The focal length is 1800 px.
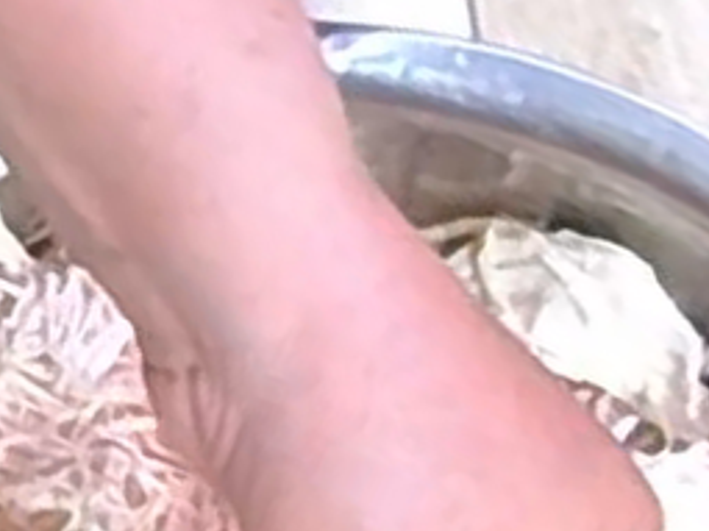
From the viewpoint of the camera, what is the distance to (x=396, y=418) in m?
0.278

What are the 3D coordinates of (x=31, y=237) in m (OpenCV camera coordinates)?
(-0.074, -0.007, 0.412)

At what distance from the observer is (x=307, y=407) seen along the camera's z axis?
27.8 centimetres

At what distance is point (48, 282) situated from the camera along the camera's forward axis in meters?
0.405

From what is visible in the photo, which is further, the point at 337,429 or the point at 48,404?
the point at 48,404

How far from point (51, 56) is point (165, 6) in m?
0.020

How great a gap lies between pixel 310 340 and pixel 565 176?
0.146 m

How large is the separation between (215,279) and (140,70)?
0.034m

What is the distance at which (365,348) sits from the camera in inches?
11.00

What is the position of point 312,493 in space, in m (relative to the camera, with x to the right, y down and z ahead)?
(-0.006, 0.036, 0.282)

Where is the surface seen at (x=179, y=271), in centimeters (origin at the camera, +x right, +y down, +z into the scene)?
(-2.7, 0.1, 28.3)

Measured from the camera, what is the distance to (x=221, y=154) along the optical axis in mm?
275

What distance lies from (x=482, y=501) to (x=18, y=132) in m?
0.095

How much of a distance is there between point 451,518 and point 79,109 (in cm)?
8.6

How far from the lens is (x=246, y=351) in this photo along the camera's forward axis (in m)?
0.281

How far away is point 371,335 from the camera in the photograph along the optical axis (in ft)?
0.918

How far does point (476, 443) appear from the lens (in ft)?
0.926

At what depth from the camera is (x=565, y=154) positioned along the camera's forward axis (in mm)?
396

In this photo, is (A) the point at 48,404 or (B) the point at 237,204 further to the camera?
(A) the point at 48,404

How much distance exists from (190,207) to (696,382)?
6.71 inches
